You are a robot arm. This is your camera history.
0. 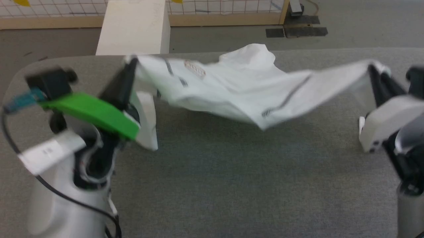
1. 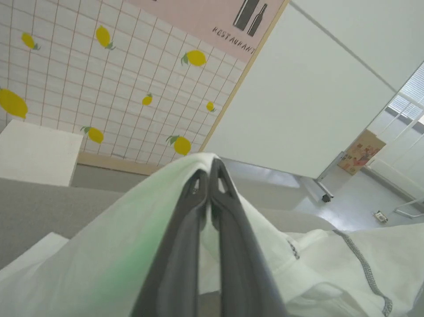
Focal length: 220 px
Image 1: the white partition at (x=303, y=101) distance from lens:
1.23 m
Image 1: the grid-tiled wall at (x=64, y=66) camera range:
0.62 m
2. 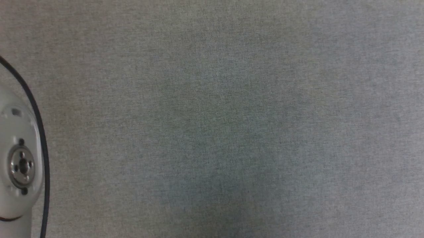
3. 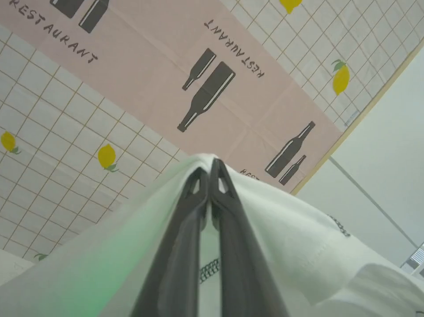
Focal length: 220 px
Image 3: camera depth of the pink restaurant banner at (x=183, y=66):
0.49 m
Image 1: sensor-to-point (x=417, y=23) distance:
1.11 m
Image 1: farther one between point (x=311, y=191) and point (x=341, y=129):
Point (x=311, y=191)
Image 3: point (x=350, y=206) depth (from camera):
0.84 m
